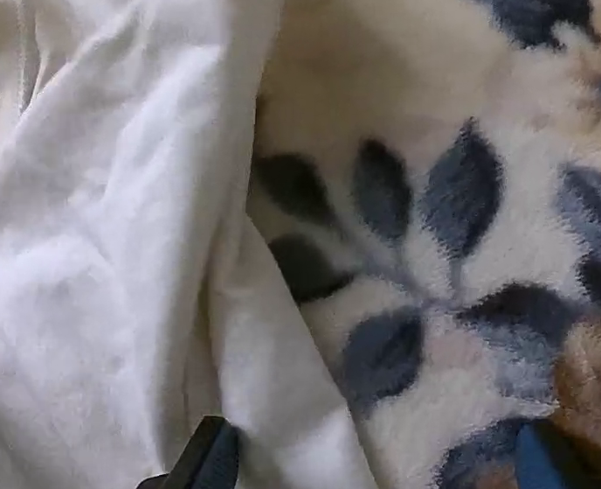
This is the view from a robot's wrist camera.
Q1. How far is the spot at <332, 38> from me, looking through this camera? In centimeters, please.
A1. 16.8 cm.

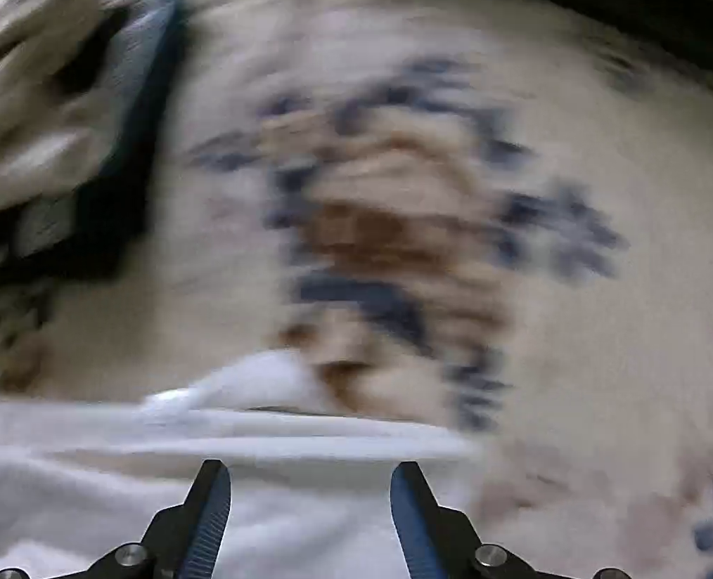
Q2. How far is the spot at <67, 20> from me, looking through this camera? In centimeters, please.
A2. 22.7 cm.

